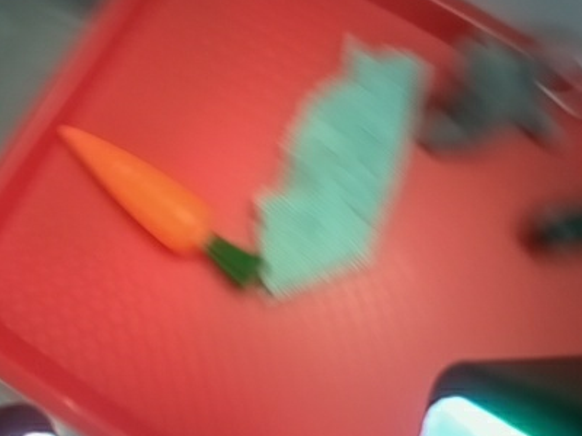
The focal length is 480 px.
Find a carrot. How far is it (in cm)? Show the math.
Location: (136, 192)
Edge pixels: (70, 126), (251, 281)
Apparent size = √((251 − 70)² + (281 − 126)²) = 238 px
Real size ≈ 12.3 cm
Depth = focal length × real size ÷ apparent size = 480 × 12.3 ÷ 238 = 24.8 cm
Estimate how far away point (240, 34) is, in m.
0.259
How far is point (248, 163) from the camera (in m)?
0.248
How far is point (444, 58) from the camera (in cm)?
25.8
